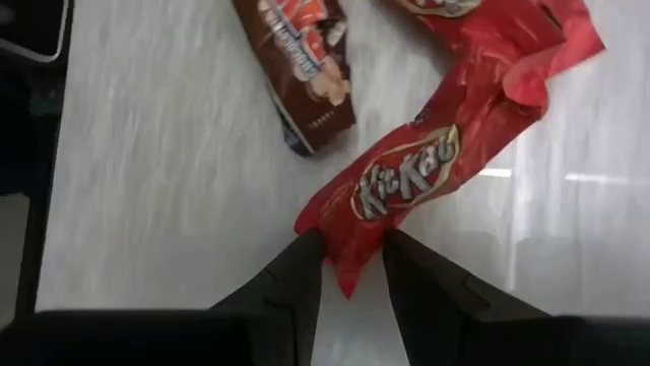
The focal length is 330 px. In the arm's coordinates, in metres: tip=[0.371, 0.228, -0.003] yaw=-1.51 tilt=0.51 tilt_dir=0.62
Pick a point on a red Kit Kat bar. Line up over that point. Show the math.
Red Kit Kat bar: pixel (416, 177)
Going straight down, the gripper lands at: (357, 239)
Error right in the picture ≈ 0.020 m
Error up in the picture ≈ 0.019 m
Picture right, in the arm's axes = (cos(yaw), sin(yaw)) = (cos(-1.51), sin(-1.51)) = (0.061, -0.998)
Picture up, in the arm's axes = (-sin(yaw), cos(yaw)) = (0.998, 0.061)
Move = error right × picture right + error up × picture up = 0.020 × (0.061, -0.998) + 0.019 × (0.998, 0.061) = (0.020, -0.019) m
Goal = tip + move = (0.371, 0.228) + (0.020, -0.019) = (0.391, 0.209) m
Length of the move = √(0.020² + (-0.019)²) = 0.028 m
Lined up already (within 0.02 m)? 0.028 ≥ 0.02, so no
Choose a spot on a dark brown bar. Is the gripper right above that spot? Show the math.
Dark brown bar: pixel (296, 51)
Going straight down, the gripper lands at: (357, 239)
Error right in the picture ≈ -0.010 m
Error up in the picture ≈ 0.052 m
Picture right, in the arm's axes = (cos(yaw), sin(yaw)) = (cos(-1.51), sin(-1.51)) = (0.061, -0.998)
Picture up, in the arm's axes = (-sin(yaw), cos(yaw)) = (0.998, 0.061)
Move = error right × picture right + error up × picture up = -0.010 × (0.061, -0.998) + 0.052 × (0.998, 0.061) = (0.051, 0.013) m
Goal = tip + move = (0.371, 0.228) + (0.051, 0.013) = (0.422, 0.241) m
Length of the move = √(0.051² + 0.013²) = 0.053 m
Lined up (within 0.02 m)? 0.053 ≥ 0.02, so no
